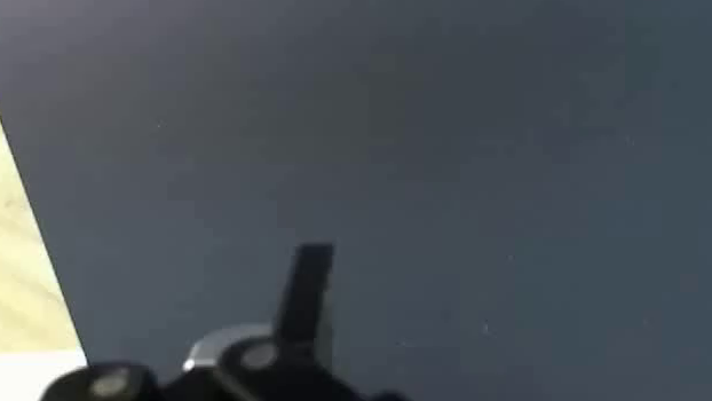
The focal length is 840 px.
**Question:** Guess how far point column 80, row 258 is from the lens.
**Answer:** 58.8 centimeters

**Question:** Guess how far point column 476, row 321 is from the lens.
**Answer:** 59.4 centimeters

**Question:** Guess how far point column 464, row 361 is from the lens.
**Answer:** 61.4 centimeters

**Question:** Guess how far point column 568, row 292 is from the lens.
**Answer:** 57.8 centimeters

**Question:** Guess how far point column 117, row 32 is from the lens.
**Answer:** 50.7 centimeters

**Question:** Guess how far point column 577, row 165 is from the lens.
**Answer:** 52.9 centimeters

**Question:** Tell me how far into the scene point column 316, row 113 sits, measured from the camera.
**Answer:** 52.3 centimeters

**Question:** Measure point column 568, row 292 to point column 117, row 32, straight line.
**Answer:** 34.0 centimeters

